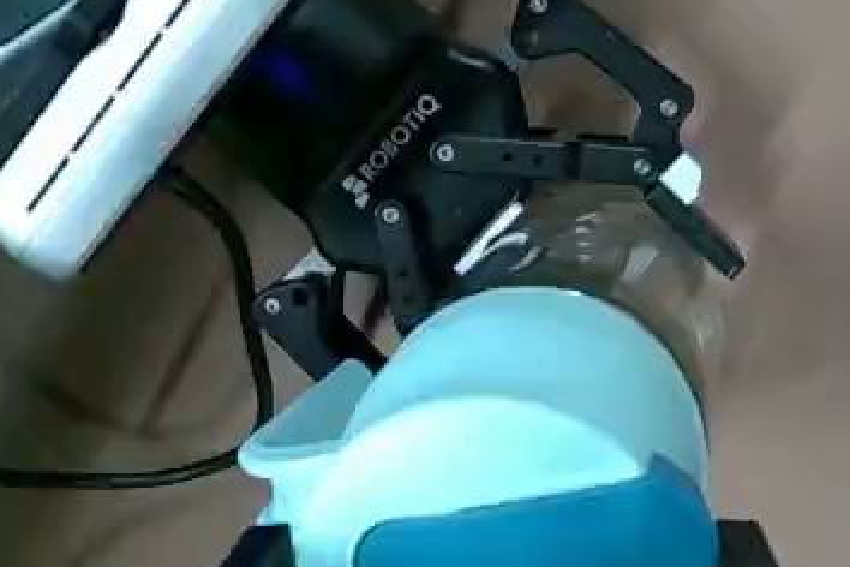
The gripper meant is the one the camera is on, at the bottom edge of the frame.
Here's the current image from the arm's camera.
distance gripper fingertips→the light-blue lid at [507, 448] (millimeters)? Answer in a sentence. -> The straight-line distance between the gripper tips and the light-blue lid at [507, 448] is 31 mm.
